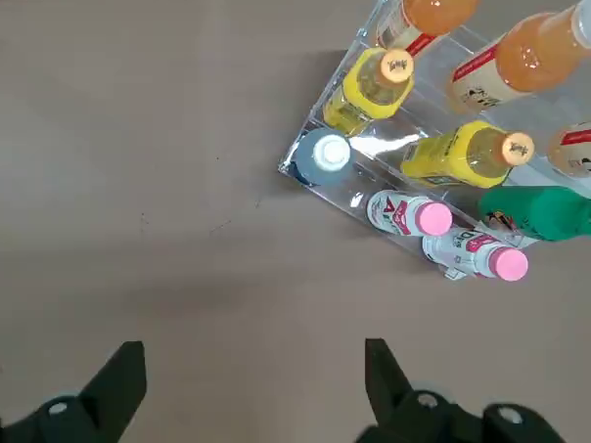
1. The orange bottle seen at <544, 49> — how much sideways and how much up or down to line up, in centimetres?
right: 21.4 and up: 16.3
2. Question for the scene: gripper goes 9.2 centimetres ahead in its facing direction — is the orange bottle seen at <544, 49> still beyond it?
Yes
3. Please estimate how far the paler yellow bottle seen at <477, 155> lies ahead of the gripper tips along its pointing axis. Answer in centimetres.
21.2
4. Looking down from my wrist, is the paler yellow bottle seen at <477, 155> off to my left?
No
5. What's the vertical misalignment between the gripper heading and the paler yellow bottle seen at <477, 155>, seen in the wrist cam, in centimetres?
up: 8.3
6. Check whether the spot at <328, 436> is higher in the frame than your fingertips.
No
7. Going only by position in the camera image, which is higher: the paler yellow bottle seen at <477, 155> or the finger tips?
The paler yellow bottle seen at <477, 155>
